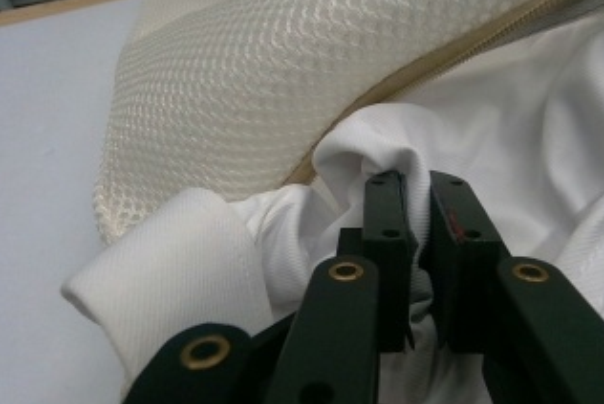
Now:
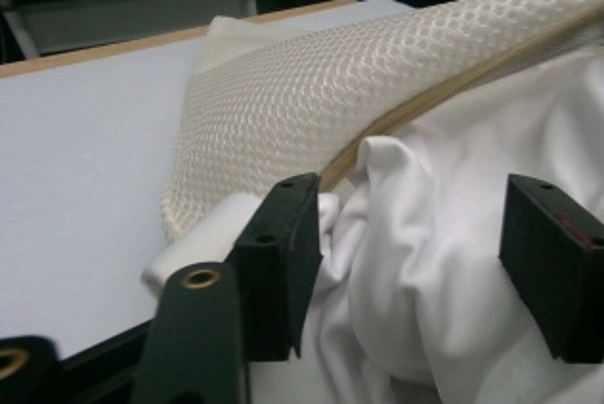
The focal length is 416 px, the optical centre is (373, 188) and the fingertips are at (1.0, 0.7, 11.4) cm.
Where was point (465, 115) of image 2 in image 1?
[454, 96]
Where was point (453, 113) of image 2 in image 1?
[442, 92]
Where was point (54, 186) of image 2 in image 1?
[2, 168]
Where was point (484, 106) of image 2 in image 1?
[475, 85]
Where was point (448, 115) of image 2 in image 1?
[436, 94]
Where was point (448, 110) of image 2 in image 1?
[437, 86]
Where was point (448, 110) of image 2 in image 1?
[437, 86]
